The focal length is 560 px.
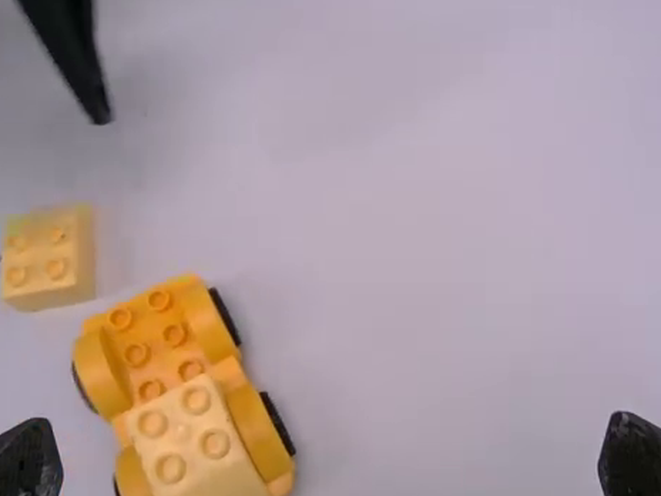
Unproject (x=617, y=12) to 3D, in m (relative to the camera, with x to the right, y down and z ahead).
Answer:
(0.166, -0.136, 0.319)

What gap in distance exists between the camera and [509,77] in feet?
0.98

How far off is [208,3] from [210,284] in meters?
0.17

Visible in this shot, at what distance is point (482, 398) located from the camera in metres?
0.23

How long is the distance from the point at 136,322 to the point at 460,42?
22.6 cm

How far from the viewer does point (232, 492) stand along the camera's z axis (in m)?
0.18

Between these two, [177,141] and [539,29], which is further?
[539,29]

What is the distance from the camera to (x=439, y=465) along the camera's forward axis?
0.712 ft

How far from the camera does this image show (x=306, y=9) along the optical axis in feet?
1.05

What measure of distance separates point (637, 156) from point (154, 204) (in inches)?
9.40

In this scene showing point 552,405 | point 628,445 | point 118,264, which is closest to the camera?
point 628,445

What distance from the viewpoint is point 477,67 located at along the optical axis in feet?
0.99

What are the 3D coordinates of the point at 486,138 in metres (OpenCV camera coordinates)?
(0.079, -0.055, 0.281)

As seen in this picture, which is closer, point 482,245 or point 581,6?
point 482,245

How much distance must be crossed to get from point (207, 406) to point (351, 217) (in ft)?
0.37

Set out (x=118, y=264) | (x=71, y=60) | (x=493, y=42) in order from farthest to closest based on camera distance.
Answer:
(x=493, y=42) → (x=118, y=264) → (x=71, y=60)

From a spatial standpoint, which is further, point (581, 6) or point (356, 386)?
point (581, 6)

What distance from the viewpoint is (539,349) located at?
23.6cm

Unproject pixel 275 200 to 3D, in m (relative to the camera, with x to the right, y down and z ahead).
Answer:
(-0.026, -0.023, 0.267)

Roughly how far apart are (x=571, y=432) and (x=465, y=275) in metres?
0.08

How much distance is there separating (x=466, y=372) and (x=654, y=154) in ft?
0.50

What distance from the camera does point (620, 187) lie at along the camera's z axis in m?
0.27

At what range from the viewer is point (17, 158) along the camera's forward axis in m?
0.28
